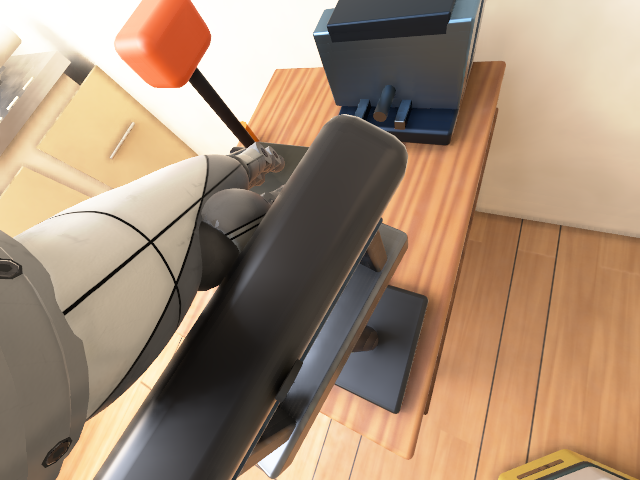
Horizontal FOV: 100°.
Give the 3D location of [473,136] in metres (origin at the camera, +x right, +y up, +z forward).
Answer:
(0.280, 0.189, 0.491)

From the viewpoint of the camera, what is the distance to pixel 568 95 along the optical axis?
628 millimetres

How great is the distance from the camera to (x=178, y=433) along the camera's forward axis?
7.1 centimetres

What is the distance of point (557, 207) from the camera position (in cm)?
100.5

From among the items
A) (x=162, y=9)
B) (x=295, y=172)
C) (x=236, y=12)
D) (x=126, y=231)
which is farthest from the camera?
(x=236, y=12)

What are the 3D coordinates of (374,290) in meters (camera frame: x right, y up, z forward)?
(0.041, -0.038, 0.203)

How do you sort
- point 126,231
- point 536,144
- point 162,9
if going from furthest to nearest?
point 536,144, point 162,9, point 126,231

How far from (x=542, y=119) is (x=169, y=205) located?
3.082 feet

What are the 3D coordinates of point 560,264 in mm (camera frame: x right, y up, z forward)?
(940, -96, 1050)

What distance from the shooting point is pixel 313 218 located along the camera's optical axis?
0.266ft

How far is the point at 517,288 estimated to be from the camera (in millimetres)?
1067

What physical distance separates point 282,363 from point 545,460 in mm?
1222

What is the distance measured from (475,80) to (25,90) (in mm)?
1545

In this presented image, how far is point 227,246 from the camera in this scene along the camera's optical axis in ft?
0.281

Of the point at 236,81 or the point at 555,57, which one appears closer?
the point at 555,57

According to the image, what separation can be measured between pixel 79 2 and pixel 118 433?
1.877 metres

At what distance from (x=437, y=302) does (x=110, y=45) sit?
4.771 feet

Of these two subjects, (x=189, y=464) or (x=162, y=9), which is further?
(x=162, y=9)

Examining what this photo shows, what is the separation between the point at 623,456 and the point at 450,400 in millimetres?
483

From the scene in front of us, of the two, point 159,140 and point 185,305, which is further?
point 159,140

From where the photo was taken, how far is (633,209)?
2.895 feet

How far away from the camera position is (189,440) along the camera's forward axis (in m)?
0.070

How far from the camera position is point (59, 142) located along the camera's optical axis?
1.154 meters
